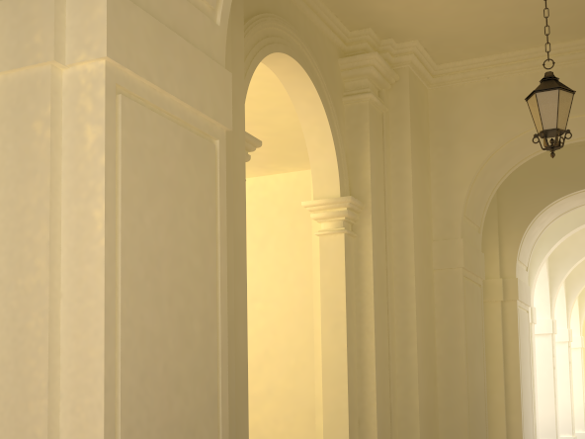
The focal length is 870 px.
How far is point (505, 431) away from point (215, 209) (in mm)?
11810

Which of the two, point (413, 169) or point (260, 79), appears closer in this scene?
point (413, 169)

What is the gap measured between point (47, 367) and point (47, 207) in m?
0.89

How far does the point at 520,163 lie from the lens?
45.6 ft

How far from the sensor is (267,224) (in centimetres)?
1919

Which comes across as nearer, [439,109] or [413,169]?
[413,169]

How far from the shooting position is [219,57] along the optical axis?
20.8 feet

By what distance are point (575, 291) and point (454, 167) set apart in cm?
1740

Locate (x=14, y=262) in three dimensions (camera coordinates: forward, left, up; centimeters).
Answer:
(494, 158, -25)

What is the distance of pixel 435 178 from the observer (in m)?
13.0

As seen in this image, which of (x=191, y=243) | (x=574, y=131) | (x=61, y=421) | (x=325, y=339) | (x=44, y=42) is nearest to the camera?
(x=61, y=421)

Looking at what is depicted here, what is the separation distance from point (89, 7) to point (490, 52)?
8695 millimetres

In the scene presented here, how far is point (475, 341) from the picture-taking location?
1305cm

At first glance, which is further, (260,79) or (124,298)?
(260,79)

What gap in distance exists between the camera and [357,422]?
35.9 feet

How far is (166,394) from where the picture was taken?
5.20 m

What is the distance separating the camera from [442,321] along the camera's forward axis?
12.6 m

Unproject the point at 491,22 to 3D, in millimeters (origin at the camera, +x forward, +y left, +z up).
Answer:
(11774, -2630, 2576)

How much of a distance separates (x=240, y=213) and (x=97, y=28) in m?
3.19

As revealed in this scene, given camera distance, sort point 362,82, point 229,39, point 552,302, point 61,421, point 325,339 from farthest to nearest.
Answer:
point 552,302 → point 362,82 → point 325,339 → point 229,39 → point 61,421

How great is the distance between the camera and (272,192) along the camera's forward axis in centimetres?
1930

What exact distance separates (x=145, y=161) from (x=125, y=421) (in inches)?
61.5

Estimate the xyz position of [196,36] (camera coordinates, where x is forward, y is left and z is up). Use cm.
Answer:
(604, 65, 122)
